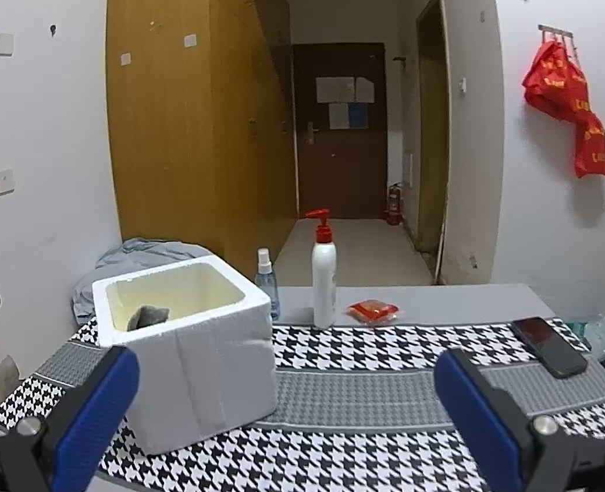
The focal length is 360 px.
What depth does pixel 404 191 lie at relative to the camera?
12.254ft

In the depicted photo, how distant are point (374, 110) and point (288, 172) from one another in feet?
3.983

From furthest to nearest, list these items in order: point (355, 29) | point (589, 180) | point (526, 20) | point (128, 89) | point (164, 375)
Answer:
1. point (355, 29)
2. point (128, 89)
3. point (589, 180)
4. point (526, 20)
5. point (164, 375)

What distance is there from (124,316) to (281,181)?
9.463 feet

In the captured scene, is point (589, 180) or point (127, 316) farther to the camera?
point (589, 180)

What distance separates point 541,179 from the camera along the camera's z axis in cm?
128.8

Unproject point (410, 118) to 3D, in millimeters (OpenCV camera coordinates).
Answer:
(1053, -1221, 3174)

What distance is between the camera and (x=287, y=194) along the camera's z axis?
346.2 centimetres

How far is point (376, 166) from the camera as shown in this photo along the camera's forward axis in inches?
154.56

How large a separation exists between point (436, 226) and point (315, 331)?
2618 mm

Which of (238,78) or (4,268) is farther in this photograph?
(238,78)

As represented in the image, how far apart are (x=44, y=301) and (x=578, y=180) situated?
7.789ft

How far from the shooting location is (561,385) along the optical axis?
38.7cm

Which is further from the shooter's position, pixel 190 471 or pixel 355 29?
pixel 355 29

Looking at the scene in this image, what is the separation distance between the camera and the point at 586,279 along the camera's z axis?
1.390m

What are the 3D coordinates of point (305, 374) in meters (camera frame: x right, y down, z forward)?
(0.005, 0.181, 0.482)

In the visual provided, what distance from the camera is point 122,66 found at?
56.79 inches

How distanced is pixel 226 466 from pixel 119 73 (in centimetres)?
177.6

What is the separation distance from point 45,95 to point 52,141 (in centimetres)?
20.5

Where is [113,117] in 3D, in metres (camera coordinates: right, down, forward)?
(-0.948, -0.650, 1.534)

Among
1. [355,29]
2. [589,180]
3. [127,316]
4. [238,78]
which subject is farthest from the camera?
[355,29]

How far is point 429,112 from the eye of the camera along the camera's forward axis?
266.1cm

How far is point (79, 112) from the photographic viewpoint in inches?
51.83
